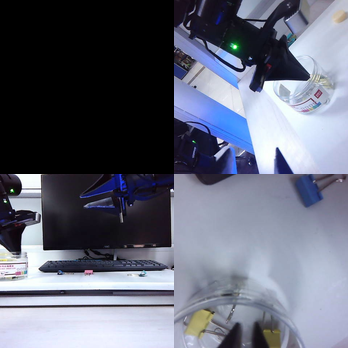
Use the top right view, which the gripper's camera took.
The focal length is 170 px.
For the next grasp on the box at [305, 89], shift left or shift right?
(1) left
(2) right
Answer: 2
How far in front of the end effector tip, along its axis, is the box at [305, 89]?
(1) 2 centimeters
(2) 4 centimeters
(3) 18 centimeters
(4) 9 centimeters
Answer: 3
